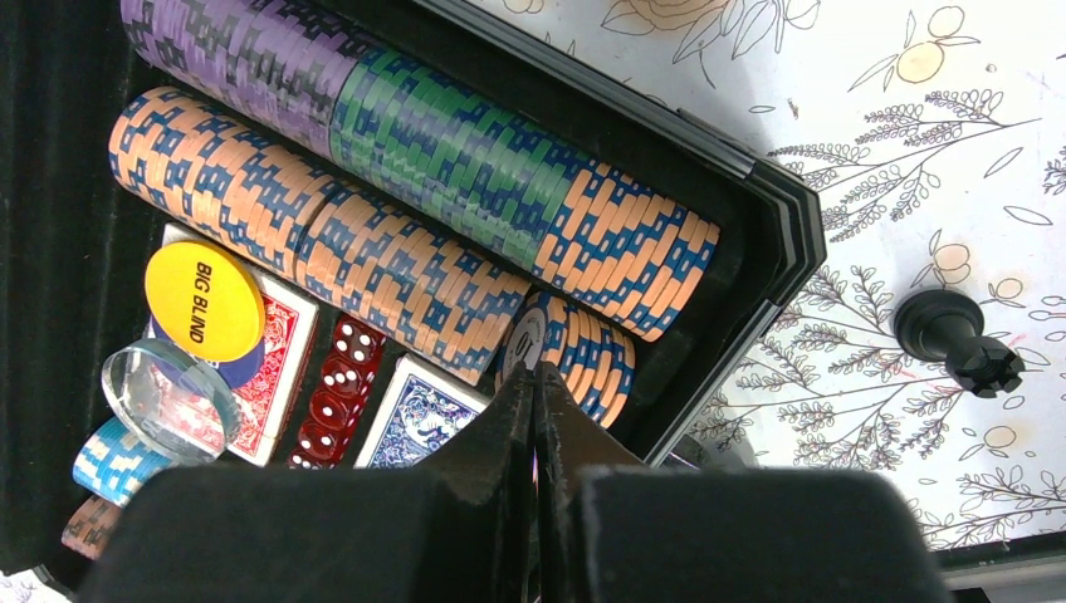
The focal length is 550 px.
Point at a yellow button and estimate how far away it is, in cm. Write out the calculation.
Position in the image: (205, 300)
Edges: (157, 252), (252, 347)
Span in the image = √((252 − 157)² + (347 − 252)²) = 134 px
Physical span ≈ 4.7 cm
Distance from the camera = focal length × physical span / span in the image = 550 × 4.7 / 134 = 19.3 cm
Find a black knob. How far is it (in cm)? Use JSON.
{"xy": [938, 325], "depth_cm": 16.4}
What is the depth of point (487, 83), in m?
0.15
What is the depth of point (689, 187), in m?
0.14
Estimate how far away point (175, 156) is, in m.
0.16
